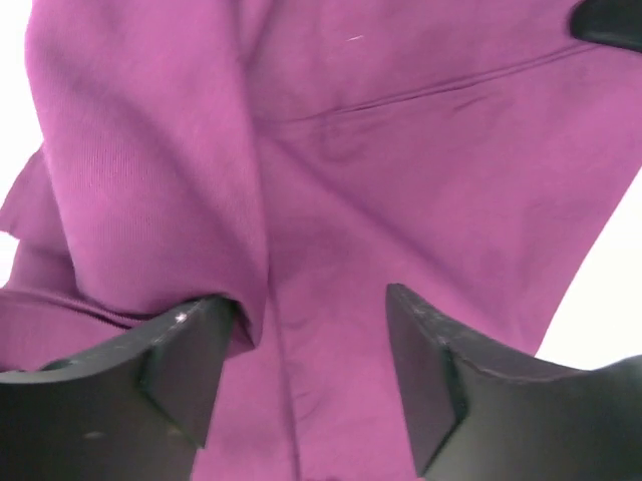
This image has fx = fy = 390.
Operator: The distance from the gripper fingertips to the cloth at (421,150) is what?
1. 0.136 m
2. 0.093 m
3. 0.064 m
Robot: 1.
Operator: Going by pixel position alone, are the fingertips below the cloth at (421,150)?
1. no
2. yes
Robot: 2.
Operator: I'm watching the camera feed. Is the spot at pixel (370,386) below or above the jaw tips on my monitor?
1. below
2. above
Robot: 1.
